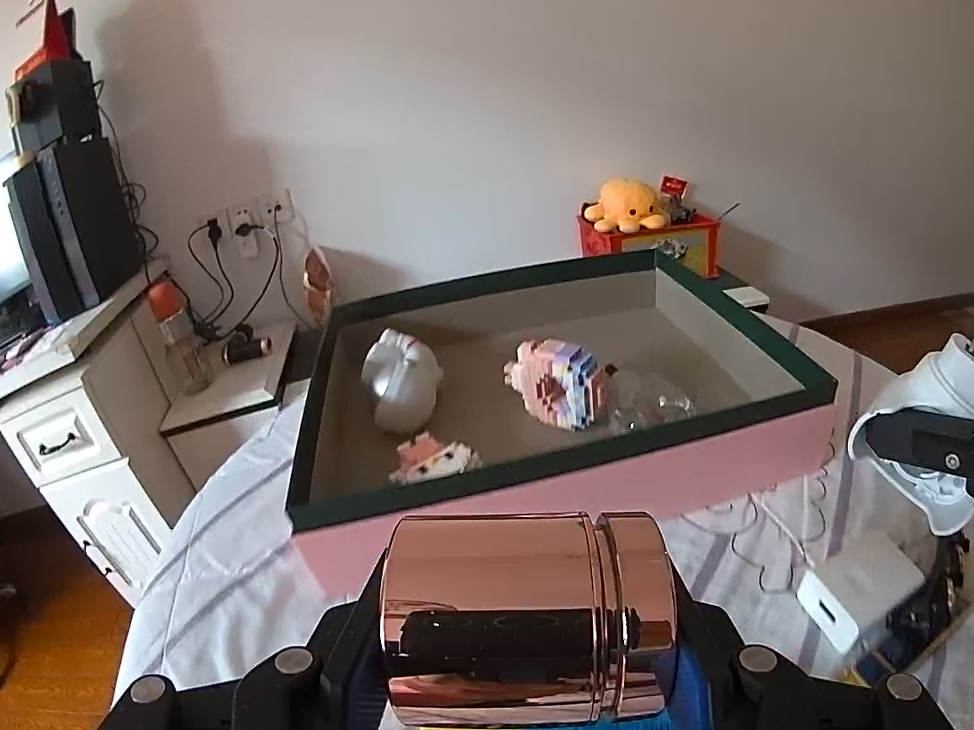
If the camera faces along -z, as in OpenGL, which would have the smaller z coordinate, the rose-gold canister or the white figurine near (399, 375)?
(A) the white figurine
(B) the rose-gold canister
(A) the white figurine
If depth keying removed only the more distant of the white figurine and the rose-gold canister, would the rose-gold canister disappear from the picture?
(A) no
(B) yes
(A) no
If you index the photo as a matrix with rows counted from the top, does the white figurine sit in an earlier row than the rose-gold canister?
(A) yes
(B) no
(A) yes
